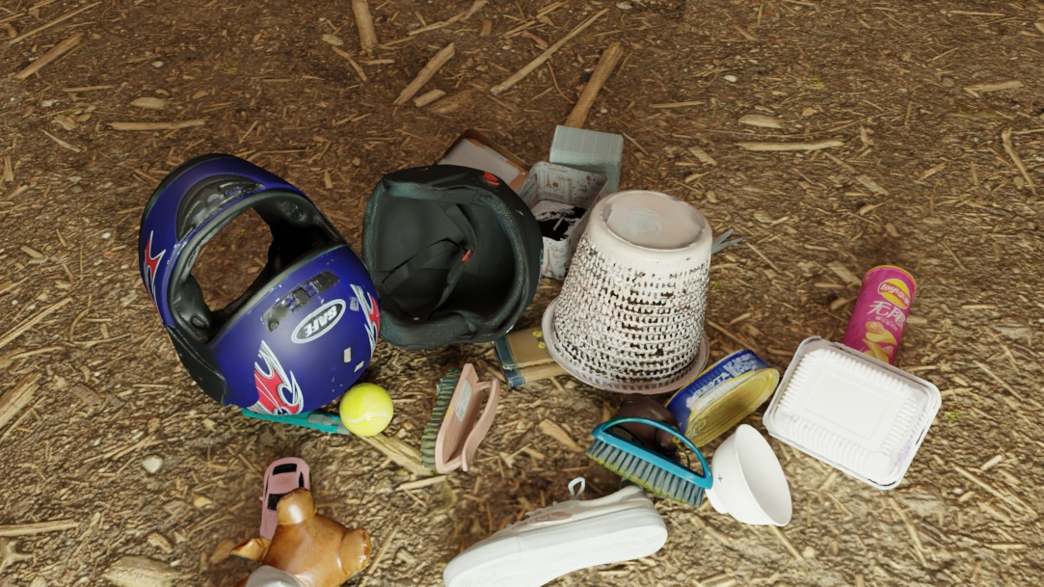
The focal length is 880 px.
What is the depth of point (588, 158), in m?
1.383
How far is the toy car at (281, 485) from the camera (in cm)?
102.0
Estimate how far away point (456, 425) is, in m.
1.043
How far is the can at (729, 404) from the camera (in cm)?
107.8
